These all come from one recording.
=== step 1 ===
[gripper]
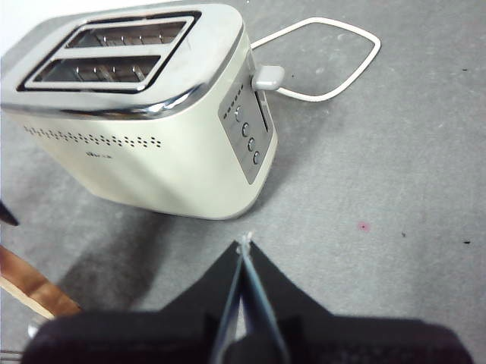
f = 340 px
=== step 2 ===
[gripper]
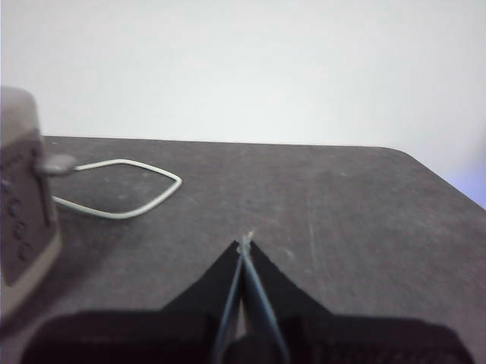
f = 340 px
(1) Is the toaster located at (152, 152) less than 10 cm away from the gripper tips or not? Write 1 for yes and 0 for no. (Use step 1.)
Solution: 0
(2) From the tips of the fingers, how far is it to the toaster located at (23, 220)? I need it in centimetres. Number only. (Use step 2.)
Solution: 23.3
